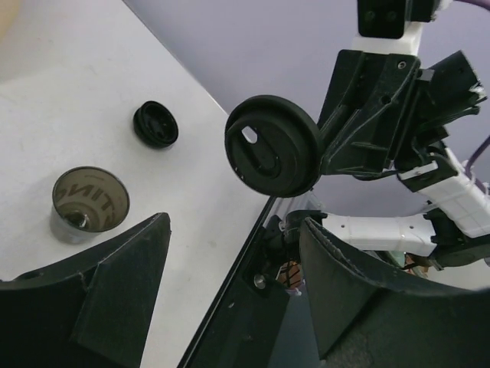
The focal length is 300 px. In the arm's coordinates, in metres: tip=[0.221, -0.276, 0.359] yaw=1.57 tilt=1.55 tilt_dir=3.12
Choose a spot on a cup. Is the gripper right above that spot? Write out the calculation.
Cup: at (90, 199)
Spot straight below the gripper: (62, 333)
Offset right in the image ~ -0.029 m, after correcting for the viewing angle (in raw pixels, the point is right of the landing spot)
Offset up in the image ~ 0.168 m
Image right, in the arm's axes = (cos(yaw), sin(yaw)) = (cos(1.57), sin(1.57)) = (0.001, 1.000)
Image up, in the arm's axes = (-sin(yaw), cos(yaw)) = (-1.000, 0.001)
Move = offset right * image right + offset up * image up = -0.029 * (0.001, 1.000) + 0.168 * (-1.000, 0.001) = (-0.168, -0.029) m
Goal = tip + move = (0.221, -0.276) + (-0.168, -0.029) = (0.053, -0.305) m
Distance to move = sqrt((-0.168)**2 + (-0.029)**2) = 0.170 m
Lined up (within 0.02 m)? 0.170 >= 0.02, so no
